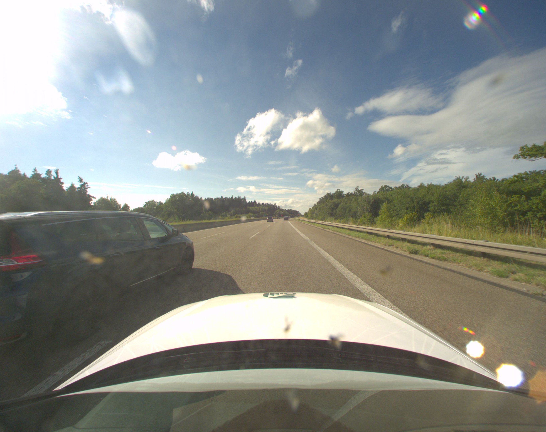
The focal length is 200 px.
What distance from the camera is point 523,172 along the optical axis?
75.4ft

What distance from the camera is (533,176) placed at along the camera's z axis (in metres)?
22.3

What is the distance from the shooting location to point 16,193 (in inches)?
2072

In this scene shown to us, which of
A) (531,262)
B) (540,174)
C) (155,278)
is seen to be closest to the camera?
(155,278)

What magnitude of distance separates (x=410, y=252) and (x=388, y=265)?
8.54 ft

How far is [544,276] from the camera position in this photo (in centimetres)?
435

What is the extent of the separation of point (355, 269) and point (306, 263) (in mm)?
1458

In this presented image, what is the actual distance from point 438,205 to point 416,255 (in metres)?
46.0

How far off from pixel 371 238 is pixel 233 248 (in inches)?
320

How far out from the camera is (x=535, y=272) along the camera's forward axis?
4.61 meters

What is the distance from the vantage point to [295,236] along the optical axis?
49.4 ft

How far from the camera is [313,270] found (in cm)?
570

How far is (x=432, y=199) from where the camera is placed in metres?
45.6

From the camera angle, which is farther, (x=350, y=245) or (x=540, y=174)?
(x=540, y=174)

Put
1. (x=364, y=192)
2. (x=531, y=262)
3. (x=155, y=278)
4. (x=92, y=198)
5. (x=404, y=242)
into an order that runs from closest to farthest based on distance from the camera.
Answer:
(x=155, y=278), (x=531, y=262), (x=404, y=242), (x=364, y=192), (x=92, y=198)

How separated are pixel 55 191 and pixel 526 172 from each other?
116 metres

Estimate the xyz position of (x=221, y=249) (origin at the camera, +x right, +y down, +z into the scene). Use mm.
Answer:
(-2686, 1624, 9869)

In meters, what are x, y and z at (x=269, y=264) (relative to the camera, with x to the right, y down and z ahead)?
(-0.25, 1.55, 6.46)

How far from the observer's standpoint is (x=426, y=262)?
666 cm

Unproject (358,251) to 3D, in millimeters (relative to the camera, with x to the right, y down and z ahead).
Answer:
(3500, 1557, 8735)

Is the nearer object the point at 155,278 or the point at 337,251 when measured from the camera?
the point at 155,278

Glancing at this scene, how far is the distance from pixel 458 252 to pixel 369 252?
279 centimetres

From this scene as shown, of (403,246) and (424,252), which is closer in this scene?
(424,252)
